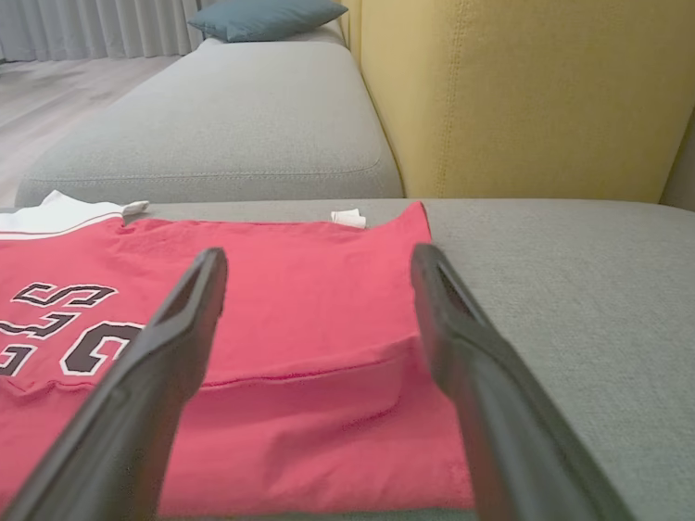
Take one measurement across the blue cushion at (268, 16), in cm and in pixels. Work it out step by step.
Real size ≈ 53.2 cm
Edge pixels: (199, 29), (339, 3)
Size in the image = √((339 - 199)² + (29 - 3)²) = 142 px
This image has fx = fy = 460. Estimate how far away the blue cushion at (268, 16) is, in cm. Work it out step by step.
Depth = focal length · real size / size in the image = 460 · 53.2 / 142 = 172.3 cm
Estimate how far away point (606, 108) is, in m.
0.505
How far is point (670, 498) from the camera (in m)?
0.186
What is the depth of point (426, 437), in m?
0.200
